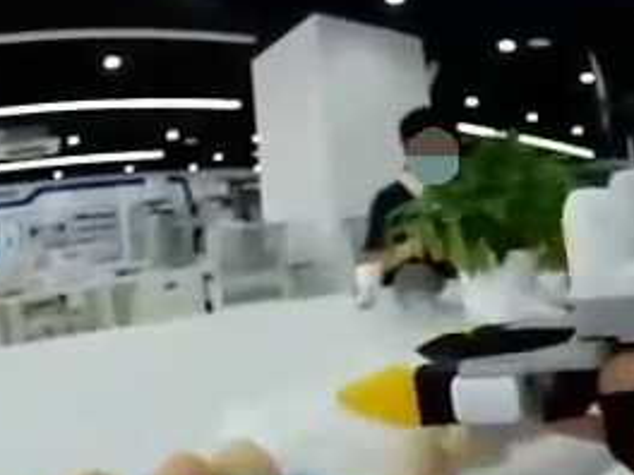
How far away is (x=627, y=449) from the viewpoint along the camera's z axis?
204mm

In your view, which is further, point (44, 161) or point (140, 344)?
point (44, 161)

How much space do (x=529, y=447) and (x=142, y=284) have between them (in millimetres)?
2785

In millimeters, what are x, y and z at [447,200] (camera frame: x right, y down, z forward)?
(236, -72, 907)

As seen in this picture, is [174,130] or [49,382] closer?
[49,382]

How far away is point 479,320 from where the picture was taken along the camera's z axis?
3.090 ft

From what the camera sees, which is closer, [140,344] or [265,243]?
[140,344]

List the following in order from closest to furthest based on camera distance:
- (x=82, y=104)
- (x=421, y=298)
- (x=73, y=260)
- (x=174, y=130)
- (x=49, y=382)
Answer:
(x=49, y=382)
(x=421, y=298)
(x=73, y=260)
(x=82, y=104)
(x=174, y=130)

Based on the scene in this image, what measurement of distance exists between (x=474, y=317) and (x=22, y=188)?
6015 mm

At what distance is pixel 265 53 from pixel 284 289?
223.1 cm

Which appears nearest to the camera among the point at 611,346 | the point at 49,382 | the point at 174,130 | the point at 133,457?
the point at 611,346

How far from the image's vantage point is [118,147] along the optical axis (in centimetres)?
592.5

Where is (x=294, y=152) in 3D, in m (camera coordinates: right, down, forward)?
(-0.179, -0.696, 4.121)

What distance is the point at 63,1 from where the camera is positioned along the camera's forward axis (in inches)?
126.06

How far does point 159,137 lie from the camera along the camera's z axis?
19.794 ft

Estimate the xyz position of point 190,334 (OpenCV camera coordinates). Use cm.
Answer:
(-24.7, 18.7, 96.6)

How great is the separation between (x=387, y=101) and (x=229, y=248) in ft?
5.77

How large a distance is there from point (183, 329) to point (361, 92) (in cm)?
322.9

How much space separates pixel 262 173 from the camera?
4.55 meters

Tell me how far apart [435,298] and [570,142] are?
564.6 cm

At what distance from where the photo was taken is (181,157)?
20.299 ft

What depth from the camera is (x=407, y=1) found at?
3.89 m

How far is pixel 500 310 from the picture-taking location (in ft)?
2.96
